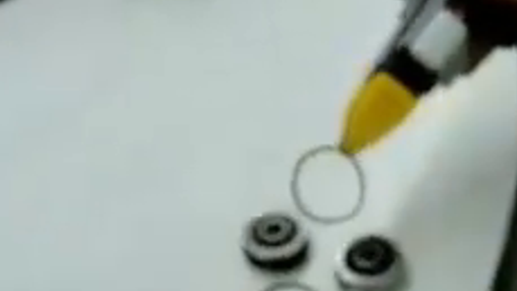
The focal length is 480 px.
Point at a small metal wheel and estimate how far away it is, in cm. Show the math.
Location: (274, 242)
Edge pixels: (242, 242), (308, 242)
Span in the image = 308 − 242 = 66 px
Real span ≈ 4.2 cm
Depth = focal length × real span / span in the image = 480 × 4.2 / 66 = 30.5 cm
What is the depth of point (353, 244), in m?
0.282
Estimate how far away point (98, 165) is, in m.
0.434
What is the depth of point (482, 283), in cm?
25.8
